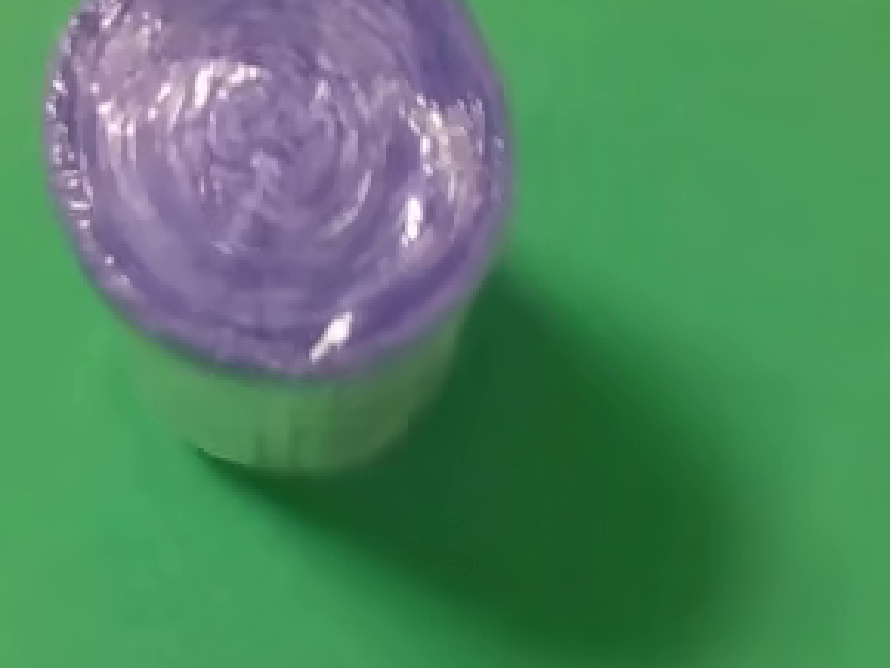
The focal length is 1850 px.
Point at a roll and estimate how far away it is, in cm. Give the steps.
Position in the image: (279, 109)
Endpoints: (93, 284), (500, 81)
Size in pixels = sqrt((500 - 93)^2 + (284 - 81)^2) = 455 px
Physical size: about 6.1 cm
Depth = focal length * physical size / size in pixels = 1850 * 6.1 / 455 = 24.8 cm
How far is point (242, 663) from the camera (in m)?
0.351
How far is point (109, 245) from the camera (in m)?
0.245
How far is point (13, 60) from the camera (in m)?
0.371
